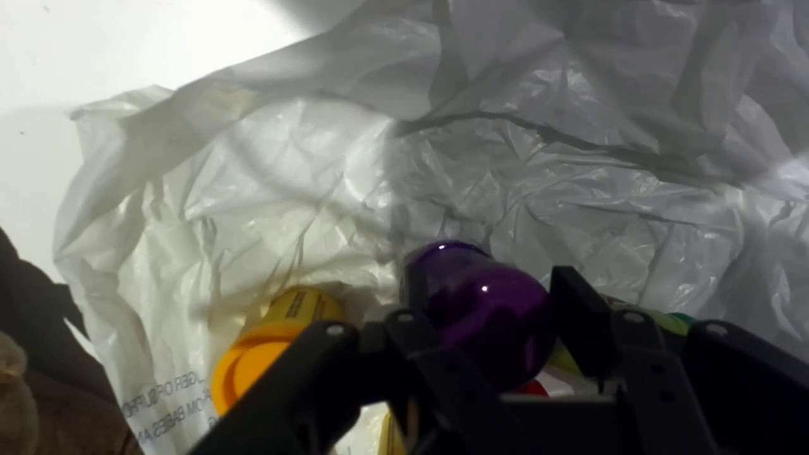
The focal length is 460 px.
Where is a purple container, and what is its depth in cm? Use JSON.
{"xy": [487, 310], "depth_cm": 15.0}
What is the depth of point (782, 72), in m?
0.161
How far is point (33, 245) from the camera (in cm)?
20.8
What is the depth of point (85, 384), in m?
0.227
